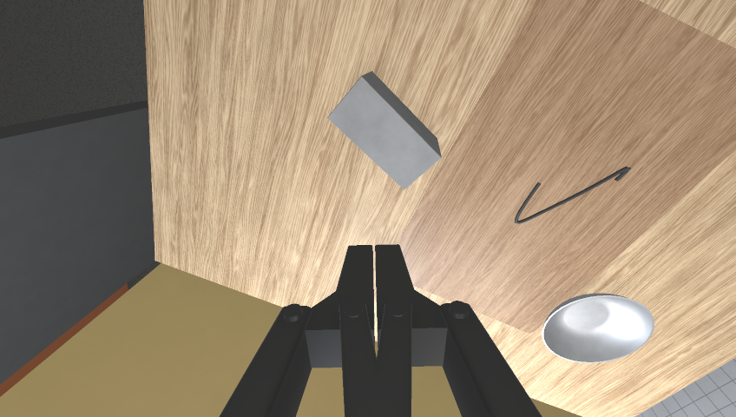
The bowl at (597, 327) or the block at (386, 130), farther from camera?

bowl

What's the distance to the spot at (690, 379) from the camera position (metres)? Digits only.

0.578

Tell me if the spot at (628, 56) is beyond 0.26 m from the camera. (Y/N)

Y

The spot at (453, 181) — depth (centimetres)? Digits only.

45.6

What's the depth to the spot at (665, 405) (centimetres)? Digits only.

64.1

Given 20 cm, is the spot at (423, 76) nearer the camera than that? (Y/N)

N

